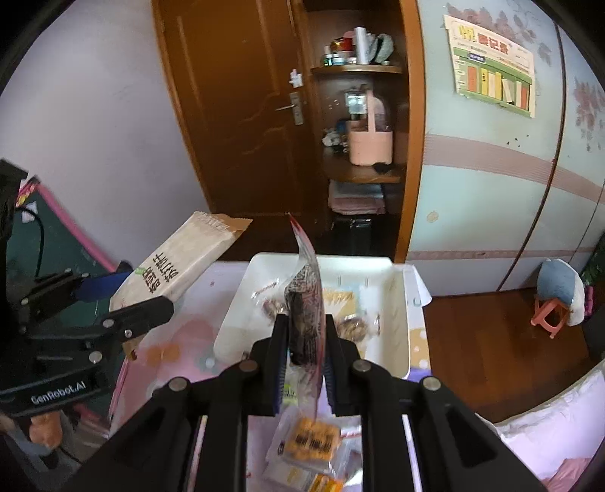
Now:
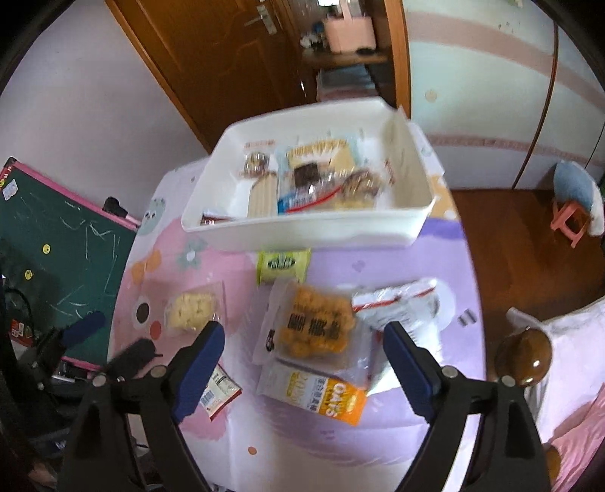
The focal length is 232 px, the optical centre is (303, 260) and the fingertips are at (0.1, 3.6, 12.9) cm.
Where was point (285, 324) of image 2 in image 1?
[293, 439]
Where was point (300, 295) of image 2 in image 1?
[305, 422]
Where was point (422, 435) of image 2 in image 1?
out of view
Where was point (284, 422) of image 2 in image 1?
out of view
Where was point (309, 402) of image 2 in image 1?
[303, 486]
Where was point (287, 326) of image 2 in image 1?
[294, 441]
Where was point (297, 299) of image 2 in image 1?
[303, 425]
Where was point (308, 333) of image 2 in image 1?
[308, 447]
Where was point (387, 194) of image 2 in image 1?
[377, 344]
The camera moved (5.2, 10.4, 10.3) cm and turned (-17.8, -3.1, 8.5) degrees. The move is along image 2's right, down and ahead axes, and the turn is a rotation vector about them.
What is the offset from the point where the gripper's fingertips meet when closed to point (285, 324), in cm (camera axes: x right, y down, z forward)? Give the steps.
Same point in image 1: (293, 439)
Lens distortion: too large to triangulate
Estimated depth ≈ 22.7 cm
Right of the camera = (x - centre x) · depth / focal length = (285 - 303) · 22.7 / 232 = -1.8 cm
Down from the camera = (y - centre y) · depth / focal length = (324 - 260) · 22.7 / 232 = 6.3 cm
Offset = (right, down, depth) - fingertips = (-1.8, 6.3, 22.7) - (0.1, 3.6, 12.9) = (-1.9, 2.7, 9.8) cm
Between the fingers? no
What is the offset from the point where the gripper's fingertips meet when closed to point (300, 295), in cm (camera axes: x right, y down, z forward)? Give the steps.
Same point in image 1: (305, 422)
Lens distortion: too large to triangulate
Estimated depth ≈ 24.3 cm
Right of the camera = (x - centre x) · depth / focal length = (300 - 303) · 24.3 / 232 = -0.3 cm
Down from the camera = (y - centre y) · depth / focal length = (295 - 260) · 24.3 / 232 = 3.7 cm
Offset = (right, down, depth) - fingertips = (-0.3, 3.7, 24.3) - (0.1, 3.6, 12.9) = (-0.4, 0.1, 11.4) cm
Between the fingers? no
